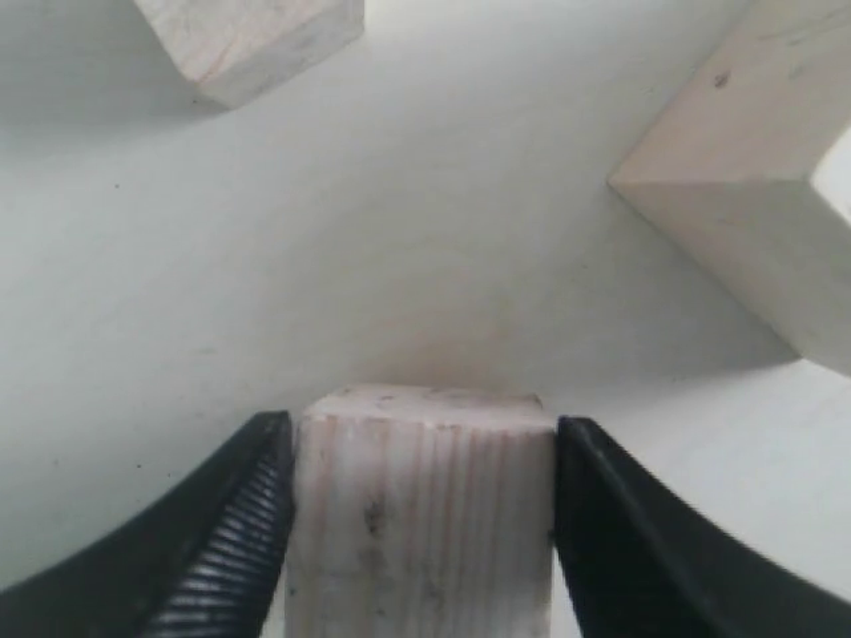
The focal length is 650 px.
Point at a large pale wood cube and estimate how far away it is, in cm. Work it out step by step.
Position in the image: (420, 537)
Edge pixels: (298, 511), (552, 511)
Apparent span = 552 - 298 = 254 px
True span ≈ 4.4 cm
Depth = focal length × true span / apparent span = 650 × 4.4 / 254 = 11.3 cm
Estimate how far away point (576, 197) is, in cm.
17.4
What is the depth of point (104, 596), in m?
0.064
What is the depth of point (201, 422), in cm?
17.3
